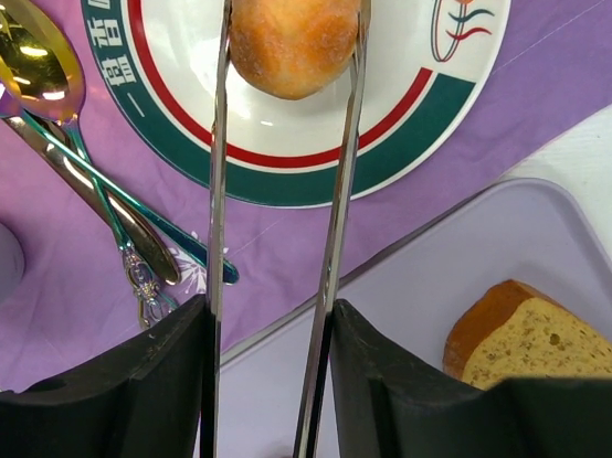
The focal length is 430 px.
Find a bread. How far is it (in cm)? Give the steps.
Position in the image: (293, 31)
Edges: (230, 41), (355, 41)
Apparent size = 355 - 230 = 125 px
Physical size ≈ 4.9 cm
Depth = focal length · physical size / apparent size = 430 · 4.9 / 125 = 16.9 cm
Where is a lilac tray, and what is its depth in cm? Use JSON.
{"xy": [524, 230], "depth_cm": 24.2}
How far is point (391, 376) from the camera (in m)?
0.080
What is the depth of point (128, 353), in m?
0.095
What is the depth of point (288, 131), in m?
0.226
